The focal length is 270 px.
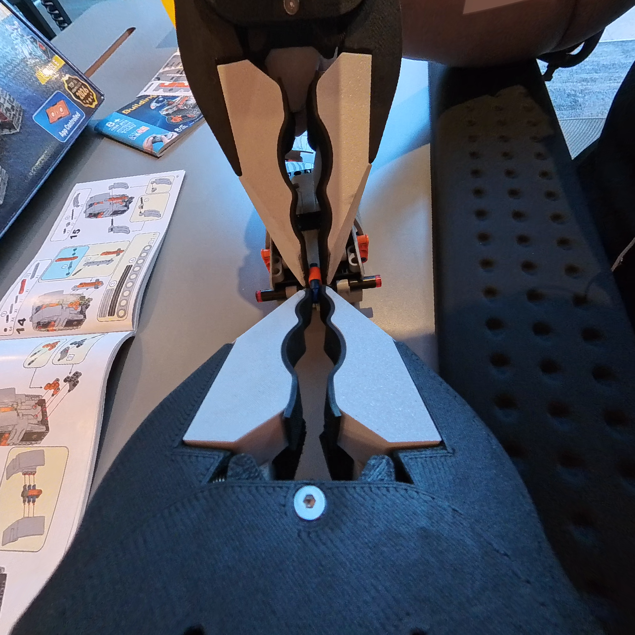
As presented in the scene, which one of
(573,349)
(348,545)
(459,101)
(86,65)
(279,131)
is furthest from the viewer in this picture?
(86,65)

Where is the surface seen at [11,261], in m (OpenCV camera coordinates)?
(-0.288, -0.053, 0.251)

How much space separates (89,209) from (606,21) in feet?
1.60

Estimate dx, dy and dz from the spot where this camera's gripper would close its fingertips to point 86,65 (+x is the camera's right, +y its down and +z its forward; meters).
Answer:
(-0.374, -0.394, 0.279)

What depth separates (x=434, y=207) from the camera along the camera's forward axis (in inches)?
8.51

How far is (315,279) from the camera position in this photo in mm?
147

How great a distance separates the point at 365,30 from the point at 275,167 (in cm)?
6.4

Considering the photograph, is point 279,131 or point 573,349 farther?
point 573,349

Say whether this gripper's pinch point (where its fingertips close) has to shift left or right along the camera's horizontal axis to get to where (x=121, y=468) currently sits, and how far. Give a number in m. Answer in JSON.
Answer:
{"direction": "left", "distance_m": 0.043}

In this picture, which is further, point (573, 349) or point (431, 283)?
point (431, 283)

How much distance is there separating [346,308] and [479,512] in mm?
78

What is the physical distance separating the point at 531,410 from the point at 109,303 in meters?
0.28

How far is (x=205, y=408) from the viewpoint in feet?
0.24

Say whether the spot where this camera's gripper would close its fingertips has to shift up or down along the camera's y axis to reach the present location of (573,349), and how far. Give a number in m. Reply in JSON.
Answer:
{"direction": "down", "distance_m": 0.031}

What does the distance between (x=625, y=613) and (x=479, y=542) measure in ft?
0.41

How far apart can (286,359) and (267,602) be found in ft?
0.19

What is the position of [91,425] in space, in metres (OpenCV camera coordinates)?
(-0.141, 0.067, 0.166)

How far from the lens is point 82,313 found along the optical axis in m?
0.21

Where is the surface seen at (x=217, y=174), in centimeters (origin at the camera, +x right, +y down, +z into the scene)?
(-10.2, -14.7, 27.3)

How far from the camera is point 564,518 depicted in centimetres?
11.3

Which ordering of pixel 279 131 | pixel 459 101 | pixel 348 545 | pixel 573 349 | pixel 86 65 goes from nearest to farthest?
pixel 348 545
pixel 279 131
pixel 573 349
pixel 459 101
pixel 86 65

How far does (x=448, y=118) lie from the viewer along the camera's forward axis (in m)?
0.24

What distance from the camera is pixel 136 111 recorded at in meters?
0.34

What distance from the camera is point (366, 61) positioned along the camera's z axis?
0.373 ft

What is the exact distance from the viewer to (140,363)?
7.50 inches

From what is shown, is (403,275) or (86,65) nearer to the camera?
(403,275)

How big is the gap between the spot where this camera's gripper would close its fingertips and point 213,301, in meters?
0.10
